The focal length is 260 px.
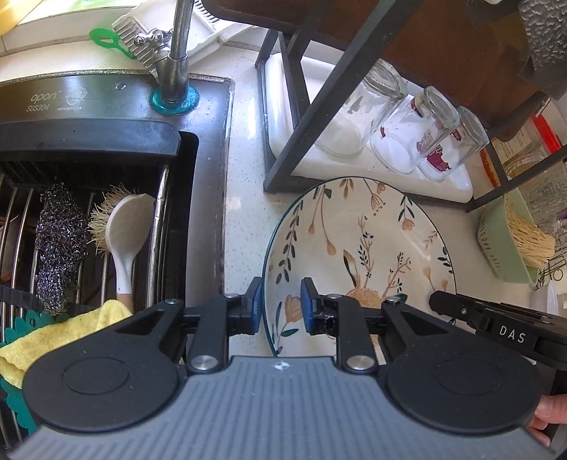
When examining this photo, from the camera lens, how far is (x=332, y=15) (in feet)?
0.458

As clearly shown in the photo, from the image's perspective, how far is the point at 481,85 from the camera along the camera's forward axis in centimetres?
20.0

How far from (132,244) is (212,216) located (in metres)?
0.084

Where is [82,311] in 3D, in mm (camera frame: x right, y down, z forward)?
(-188, 83, 185)

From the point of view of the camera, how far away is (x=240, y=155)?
20.8 cm

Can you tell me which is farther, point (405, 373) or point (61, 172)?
point (61, 172)

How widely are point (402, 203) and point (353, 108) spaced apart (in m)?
0.093

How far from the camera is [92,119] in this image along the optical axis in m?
0.172

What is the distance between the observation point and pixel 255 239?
0.187 meters

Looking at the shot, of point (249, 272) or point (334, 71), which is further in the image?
point (249, 272)

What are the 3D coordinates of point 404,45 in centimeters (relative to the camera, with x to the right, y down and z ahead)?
(10.0, -14.6, 16.6)

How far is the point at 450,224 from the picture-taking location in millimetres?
276

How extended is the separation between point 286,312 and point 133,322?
0.354 ft

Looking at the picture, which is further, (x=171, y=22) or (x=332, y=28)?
(x=171, y=22)

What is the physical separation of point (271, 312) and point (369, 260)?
0.097 metres

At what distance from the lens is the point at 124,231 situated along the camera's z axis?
0.193 m

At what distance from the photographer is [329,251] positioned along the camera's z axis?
199 millimetres

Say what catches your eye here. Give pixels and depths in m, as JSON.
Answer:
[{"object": "sink", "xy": [198, 198], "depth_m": 0.184}, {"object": "black rack", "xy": [304, 116], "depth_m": 0.133}]
